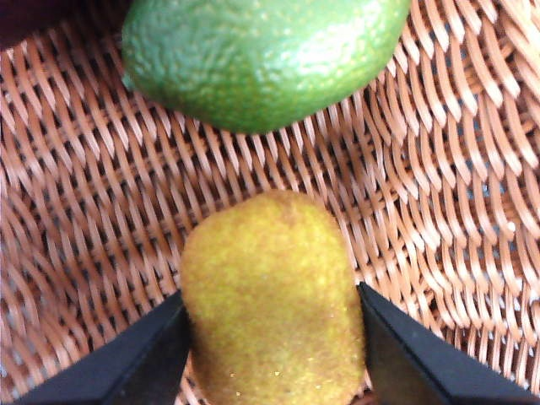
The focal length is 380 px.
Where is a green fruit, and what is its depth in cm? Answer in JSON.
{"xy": [262, 55], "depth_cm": 9.5}
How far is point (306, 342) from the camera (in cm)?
9.9
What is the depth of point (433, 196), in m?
0.14
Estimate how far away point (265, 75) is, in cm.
9.8
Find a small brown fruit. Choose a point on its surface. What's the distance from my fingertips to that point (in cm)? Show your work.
Where the fingertips would meet: at (279, 295), depth ~ 12.3 cm
Small brown fruit: at (272, 295), depth ~ 9.8 cm
Ahead = object depth - fingertip depth = 9.8 - 12.3 = -2.5 cm
Right of the fingertips ~ -0.2 cm
Down from the fingertips ~ -0.6 cm
Total distance = sqrt(ahead**2 + right**2 + down**2) = sqrt((-2.5)**2 + (-0.2)**2 + (-0.6)**2) = 2.6 cm
